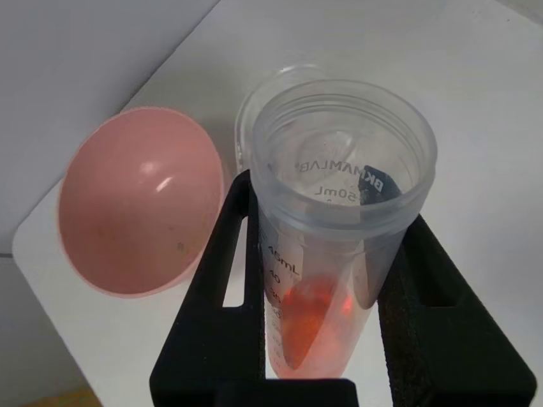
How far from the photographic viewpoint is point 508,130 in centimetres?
31.6

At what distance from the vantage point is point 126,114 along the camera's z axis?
330mm

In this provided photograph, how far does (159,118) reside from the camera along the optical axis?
330mm

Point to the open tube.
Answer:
[337, 160]

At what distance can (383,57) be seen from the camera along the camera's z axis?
1.181ft

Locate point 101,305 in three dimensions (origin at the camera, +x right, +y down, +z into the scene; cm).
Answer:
(-17.0, 10.2, 41.4)

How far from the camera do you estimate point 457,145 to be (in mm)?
327

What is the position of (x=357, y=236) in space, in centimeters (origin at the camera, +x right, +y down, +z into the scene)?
(1.7, 0.7, 8.2)

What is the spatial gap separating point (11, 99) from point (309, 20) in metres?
0.27

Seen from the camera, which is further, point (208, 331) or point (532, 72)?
point (532, 72)

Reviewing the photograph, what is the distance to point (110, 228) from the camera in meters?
0.37

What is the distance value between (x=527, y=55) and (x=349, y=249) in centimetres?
32.9

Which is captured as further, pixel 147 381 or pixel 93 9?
pixel 147 381

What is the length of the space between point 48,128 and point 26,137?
0.02 metres

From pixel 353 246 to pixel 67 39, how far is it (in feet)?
1.14

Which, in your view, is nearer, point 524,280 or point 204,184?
point 524,280

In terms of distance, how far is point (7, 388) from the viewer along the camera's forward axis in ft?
2.26

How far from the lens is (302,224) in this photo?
8.2 centimetres
